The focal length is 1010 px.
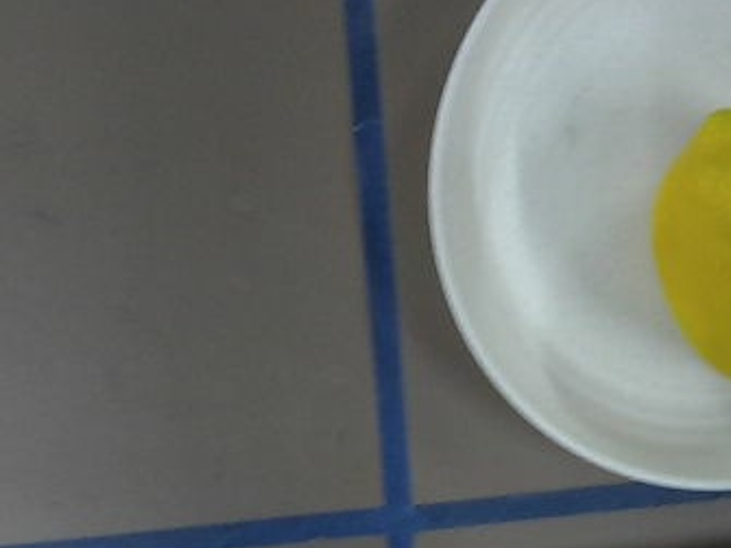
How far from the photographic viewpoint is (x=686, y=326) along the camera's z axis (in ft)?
1.022

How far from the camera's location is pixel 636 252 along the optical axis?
13.52 inches

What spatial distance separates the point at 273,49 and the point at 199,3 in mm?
27

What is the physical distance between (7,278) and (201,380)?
71mm

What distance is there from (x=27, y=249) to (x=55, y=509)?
0.088 m

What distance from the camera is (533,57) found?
0.335 metres

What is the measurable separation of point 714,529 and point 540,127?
0.514 feet

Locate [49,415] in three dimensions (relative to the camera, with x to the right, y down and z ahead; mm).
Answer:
(-106, 48, 344)

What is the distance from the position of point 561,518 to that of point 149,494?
0.145 m

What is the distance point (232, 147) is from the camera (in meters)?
0.340

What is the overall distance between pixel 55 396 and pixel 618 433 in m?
0.190

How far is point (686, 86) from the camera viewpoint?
1.117ft

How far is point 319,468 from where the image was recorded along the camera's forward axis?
34.8cm

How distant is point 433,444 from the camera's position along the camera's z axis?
0.349 meters

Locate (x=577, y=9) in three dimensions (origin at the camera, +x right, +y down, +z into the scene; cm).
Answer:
(6.9, -8.5, 33.5)

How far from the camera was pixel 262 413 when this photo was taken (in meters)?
0.346

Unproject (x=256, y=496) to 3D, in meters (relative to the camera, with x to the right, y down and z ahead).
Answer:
(-0.038, 0.077, 0.348)

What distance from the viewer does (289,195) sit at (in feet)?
1.120
